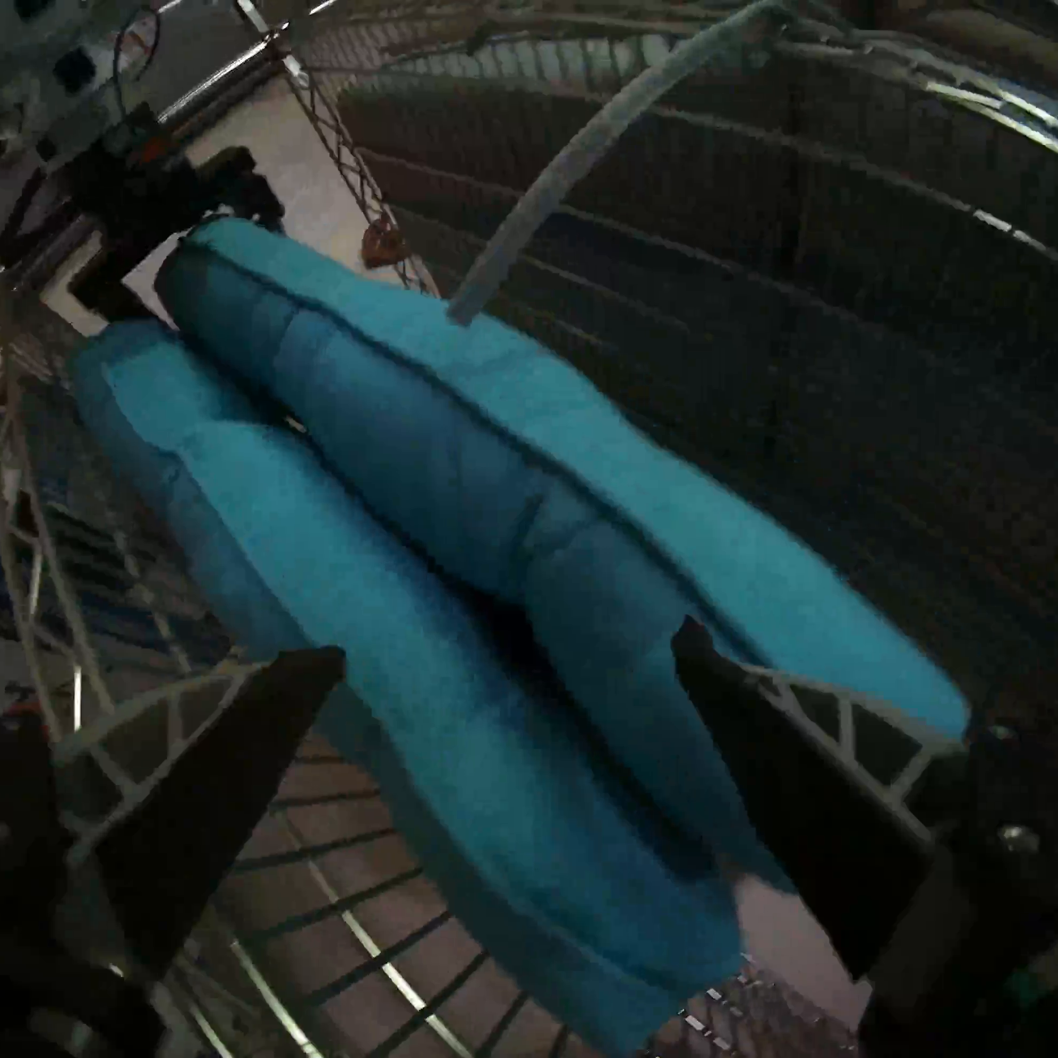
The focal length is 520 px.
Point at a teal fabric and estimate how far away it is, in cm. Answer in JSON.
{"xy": [594, 905], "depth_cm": 15.1}
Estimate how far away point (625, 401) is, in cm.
57.2
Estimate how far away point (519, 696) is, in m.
0.20
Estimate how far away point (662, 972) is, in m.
0.14
